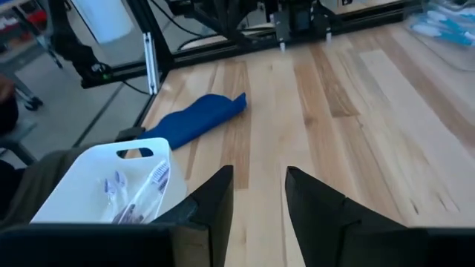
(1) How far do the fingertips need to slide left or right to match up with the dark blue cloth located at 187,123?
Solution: left: 103 mm
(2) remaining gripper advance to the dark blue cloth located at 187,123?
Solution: 322 mm
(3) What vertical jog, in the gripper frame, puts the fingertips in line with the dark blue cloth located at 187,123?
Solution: down: 80 mm
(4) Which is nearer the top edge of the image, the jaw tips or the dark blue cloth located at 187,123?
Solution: the dark blue cloth located at 187,123
